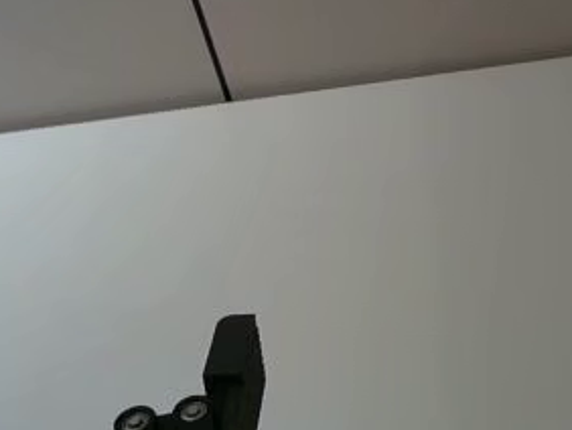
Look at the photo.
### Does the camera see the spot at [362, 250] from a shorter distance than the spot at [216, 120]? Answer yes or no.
Yes.

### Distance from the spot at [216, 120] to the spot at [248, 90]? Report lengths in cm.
Around 3.5 centimeters.

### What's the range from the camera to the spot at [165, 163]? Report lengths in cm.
Around 53.1 centimeters.

